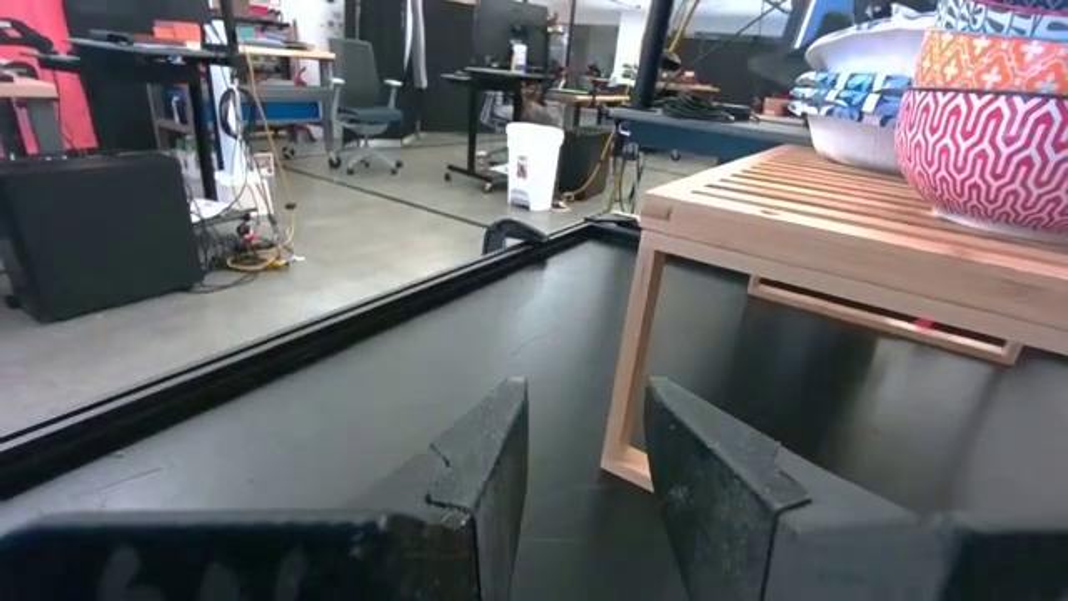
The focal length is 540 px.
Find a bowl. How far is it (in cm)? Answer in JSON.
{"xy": [980, 141], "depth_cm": 21.9}
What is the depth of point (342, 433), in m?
0.33
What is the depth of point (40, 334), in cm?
194.2
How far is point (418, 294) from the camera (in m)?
0.51
